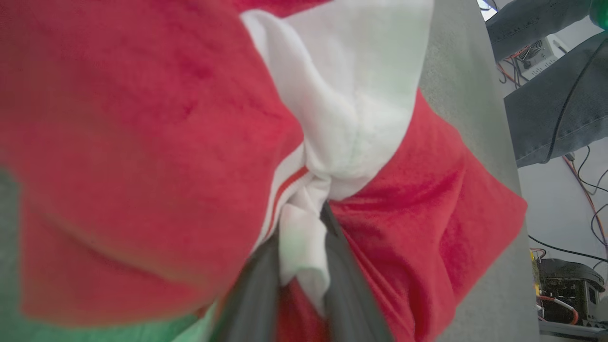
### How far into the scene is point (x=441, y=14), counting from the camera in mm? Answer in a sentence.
It's about 174 mm away.

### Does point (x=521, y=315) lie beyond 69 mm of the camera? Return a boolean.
true

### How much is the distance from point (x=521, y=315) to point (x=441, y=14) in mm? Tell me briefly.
Straight line: 207 mm.

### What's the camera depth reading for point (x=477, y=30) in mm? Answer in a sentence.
The camera is 203 mm from point (x=477, y=30).

